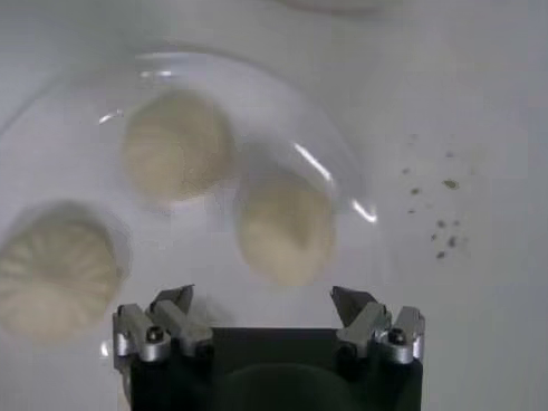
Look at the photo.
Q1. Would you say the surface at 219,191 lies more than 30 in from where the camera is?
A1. nope

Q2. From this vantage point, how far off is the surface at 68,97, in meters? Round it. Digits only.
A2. 0.25

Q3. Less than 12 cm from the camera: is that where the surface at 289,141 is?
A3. nope

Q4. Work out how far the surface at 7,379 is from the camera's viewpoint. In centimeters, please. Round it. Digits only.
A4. 24

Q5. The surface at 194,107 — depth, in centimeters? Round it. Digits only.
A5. 28

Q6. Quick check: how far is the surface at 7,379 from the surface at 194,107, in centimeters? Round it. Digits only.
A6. 24

